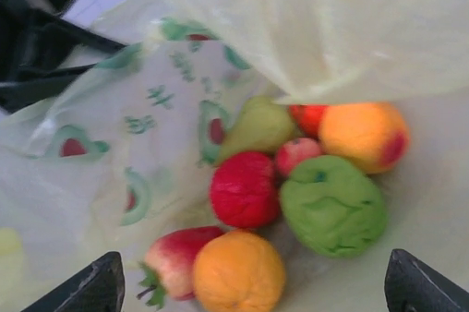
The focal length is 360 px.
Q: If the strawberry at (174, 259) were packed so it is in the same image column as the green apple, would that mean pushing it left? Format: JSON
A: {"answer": "no"}
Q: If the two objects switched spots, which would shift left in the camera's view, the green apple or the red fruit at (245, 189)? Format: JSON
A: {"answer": "the green apple"}
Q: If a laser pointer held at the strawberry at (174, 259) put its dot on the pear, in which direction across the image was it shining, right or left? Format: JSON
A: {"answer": "right"}
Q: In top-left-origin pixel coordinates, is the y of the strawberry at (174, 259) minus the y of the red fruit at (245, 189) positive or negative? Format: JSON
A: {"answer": "positive"}
